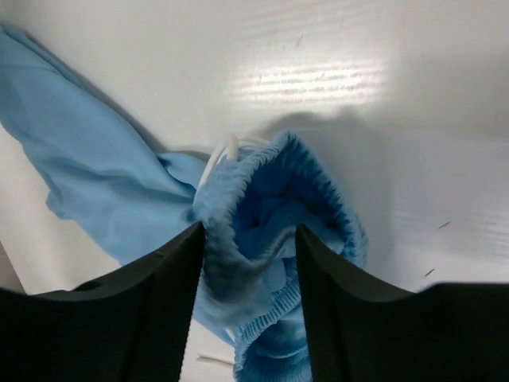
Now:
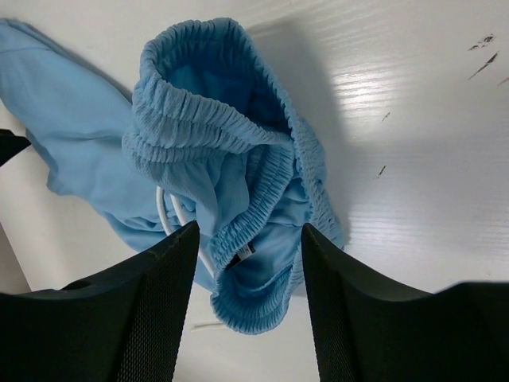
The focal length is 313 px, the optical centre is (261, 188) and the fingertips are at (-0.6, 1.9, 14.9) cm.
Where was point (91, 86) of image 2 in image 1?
[104, 121]
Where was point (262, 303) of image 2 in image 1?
[284, 375]
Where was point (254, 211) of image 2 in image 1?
[286, 288]
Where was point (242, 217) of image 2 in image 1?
[274, 294]
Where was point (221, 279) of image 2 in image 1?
[246, 354]
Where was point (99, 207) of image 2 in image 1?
[110, 254]
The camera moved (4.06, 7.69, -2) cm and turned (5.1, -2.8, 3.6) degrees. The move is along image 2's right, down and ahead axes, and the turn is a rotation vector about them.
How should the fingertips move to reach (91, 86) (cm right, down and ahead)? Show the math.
Same point in image 1: (104, 121)
Lens distortion: small
Corrected for the turn = (104, 121) rotated by (-5.1, 2.8, -3.6) degrees = (122, 160)
Parallax in y = 160 - 86 = 74 px
Pixels from centre = 160 - 188 = -28 px
Depth = (focal length * move down - pixels from centre * move ahead) / parallax = (313 * 7.69 - (-28) * (-2)) / 74 = (2406.97 - 56) / 74 = 2350.97 / 74 = 31.8 cm
Right of the camera ≈ -17.5 cm
Down from the camera ≈ -10.5 cm
From the fingertips = (right, down, depth) - fingertips = (-17.5, -10.5, 31.8) - (-0.6, 1.9, 14.9) = (-16.9, -12.4, 16.9) cm
Would the fingertips close on that exact spot? no
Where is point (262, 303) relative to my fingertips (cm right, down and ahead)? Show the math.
Same point in image 1: (284, 375)
Lens distortion: small
Corrected for the turn = (284, 375) rotated by (-5.1, 2.8, -3.6) degrees = (315, 414)
Parallax in y = 414 - 303 = 111 px
Pixels from centre = 414 - 188 = 226 px
Depth = (focal length * move down - pixels from centre * move ahead) / parallax = (313 * 7.69 - 226 * (-2)) / 111 = (2406.97 - (-452)) / 111 = 2858.97 / 111 = 25.8 cm
Right of the camera = (x - centre x) * depth / focal length = (262 - 261) * 25.8 / 313 = 0.1 cm
Down from the camera = (y - centre y) * depth / focal length = (303 - 188) * 25.8 / 313 = 9.5 cm
From the fingertips = (right, down, depth) - fingertips = (0.1, 9.5, 25.8) - (-0.6, 1.9, 14.9) = (0.7, 7.6, 10.9) cm
Would the fingertips close on that exact spot? no
